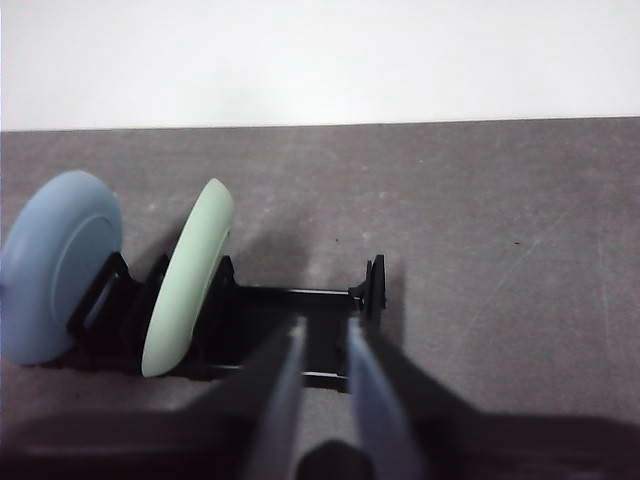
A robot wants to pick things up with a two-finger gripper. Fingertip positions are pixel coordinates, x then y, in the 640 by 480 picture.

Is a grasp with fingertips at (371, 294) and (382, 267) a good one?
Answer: No

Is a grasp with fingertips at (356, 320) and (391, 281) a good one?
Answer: No

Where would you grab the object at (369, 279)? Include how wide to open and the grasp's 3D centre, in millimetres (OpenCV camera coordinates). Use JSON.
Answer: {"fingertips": [[356, 299], [392, 301]], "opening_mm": 38, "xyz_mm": [48, 64, 463]}

